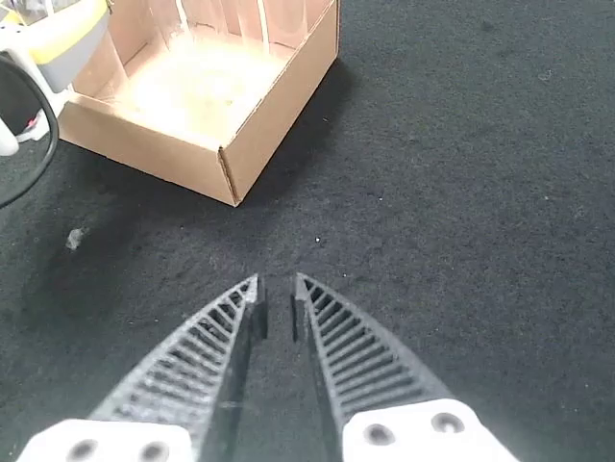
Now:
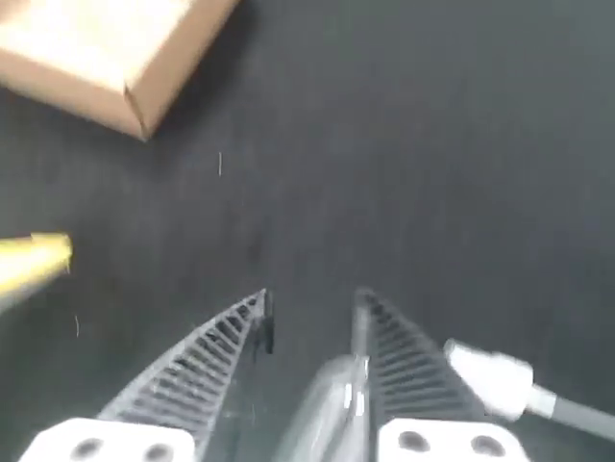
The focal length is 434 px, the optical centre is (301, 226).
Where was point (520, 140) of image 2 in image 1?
out of view
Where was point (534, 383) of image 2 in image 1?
out of view
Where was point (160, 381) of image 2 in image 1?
on the gripper
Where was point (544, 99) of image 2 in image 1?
out of view
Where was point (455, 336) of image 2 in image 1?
out of view
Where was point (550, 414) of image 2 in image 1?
out of view
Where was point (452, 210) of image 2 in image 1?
out of view
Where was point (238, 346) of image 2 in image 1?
on the gripper
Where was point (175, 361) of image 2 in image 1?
on the gripper
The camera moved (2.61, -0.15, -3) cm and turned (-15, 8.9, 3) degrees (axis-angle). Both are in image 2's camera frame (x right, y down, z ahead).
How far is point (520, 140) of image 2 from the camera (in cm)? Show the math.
Match in image 1: out of view, so can't triangulate
Depth ≈ 27.6 cm
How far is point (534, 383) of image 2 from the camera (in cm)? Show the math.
Match in image 1: out of view, so can't triangulate
Depth ≈ 23.4 cm
